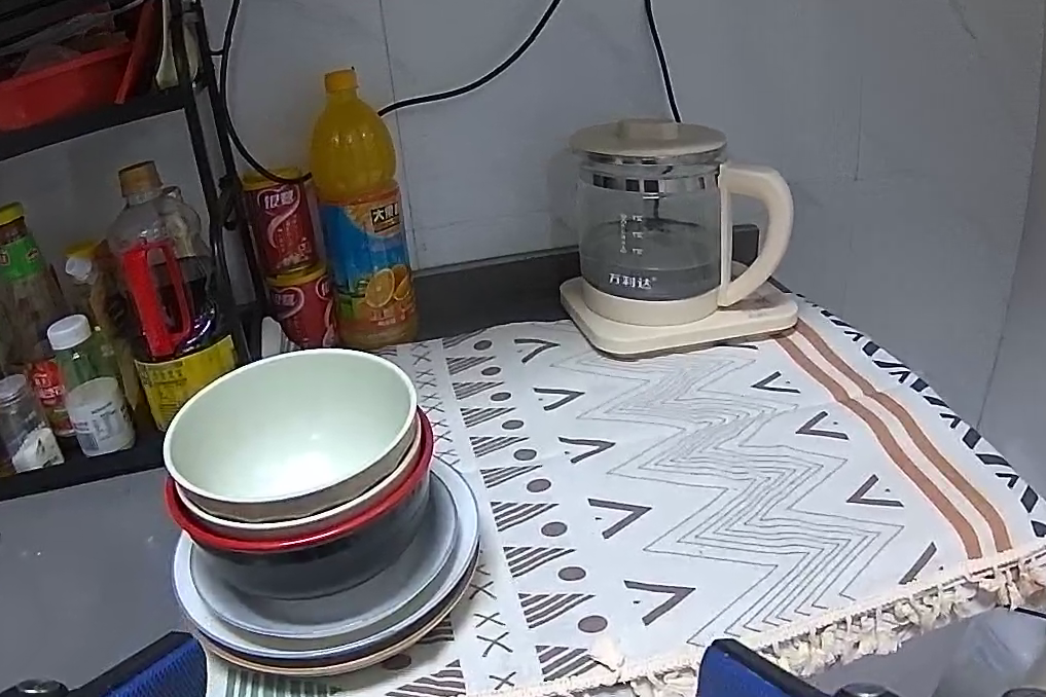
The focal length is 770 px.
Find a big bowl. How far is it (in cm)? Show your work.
Position in the image: (287, 436)
Edge pixels: (169, 474), (416, 397)
Apparent size = sqrt((416 - 169)**2 + (474 - 397)**2) = 259 px
Real size ~ 15.6 cm
Depth = focal length * real size / apparent size = 770 * 15.6 / 259 = 46.4 cm
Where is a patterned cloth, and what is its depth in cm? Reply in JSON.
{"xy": [790, 497], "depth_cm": 53.5}
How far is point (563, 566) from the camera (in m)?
0.510
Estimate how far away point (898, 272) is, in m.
0.968
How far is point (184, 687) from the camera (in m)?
0.119
